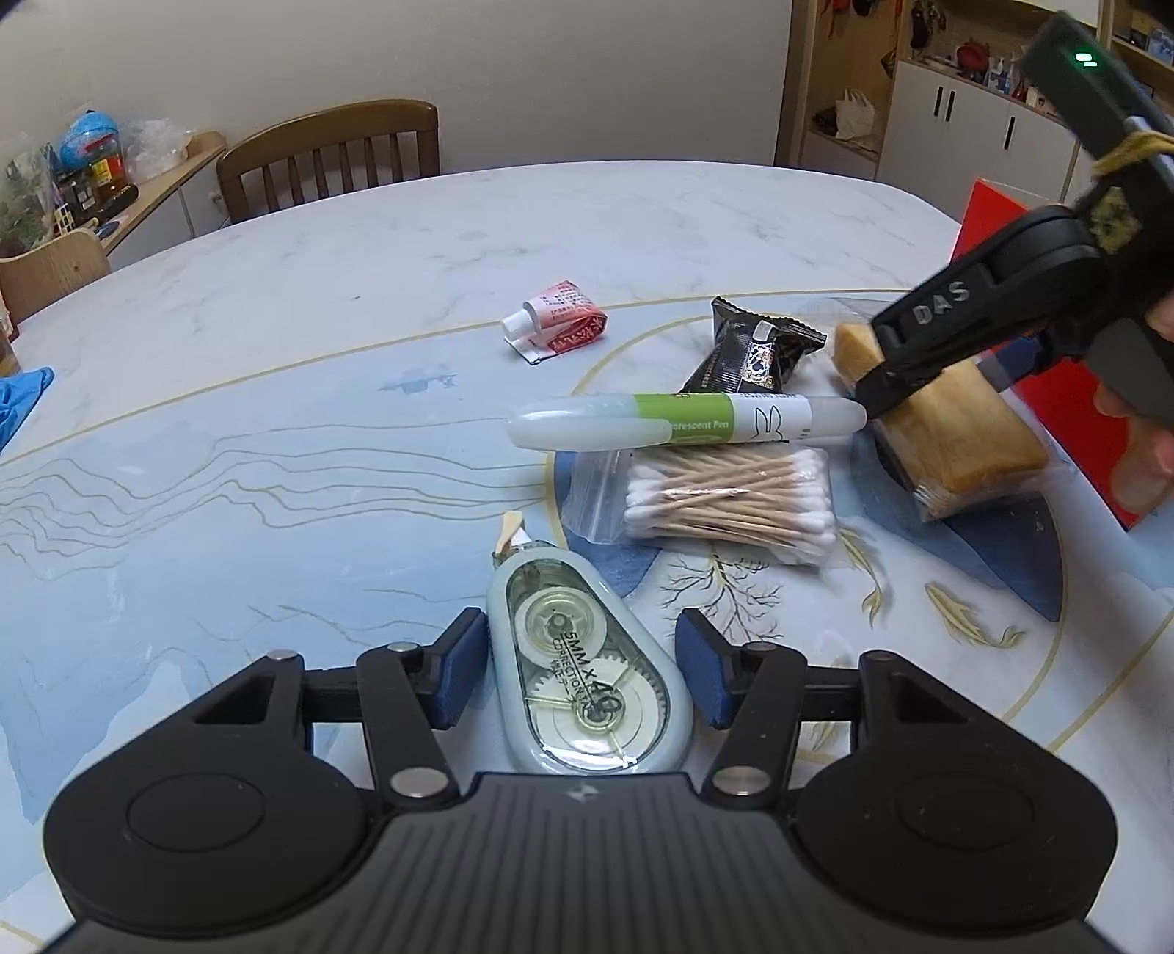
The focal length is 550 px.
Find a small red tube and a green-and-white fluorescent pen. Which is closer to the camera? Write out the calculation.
Small red tube: at (558, 331), depth ~ 25.6 cm
Green-and-white fluorescent pen: at (690, 423), depth ~ 18.0 cm
Compare the depths: 18.0 < 25.6
Answer: green-and-white fluorescent pen
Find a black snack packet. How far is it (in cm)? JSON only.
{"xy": [749, 353], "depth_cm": 21.5}
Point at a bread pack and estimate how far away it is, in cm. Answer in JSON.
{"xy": [962, 434], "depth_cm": 17.7}
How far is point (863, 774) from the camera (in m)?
0.056
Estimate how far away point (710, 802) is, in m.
0.058
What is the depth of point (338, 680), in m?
0.092
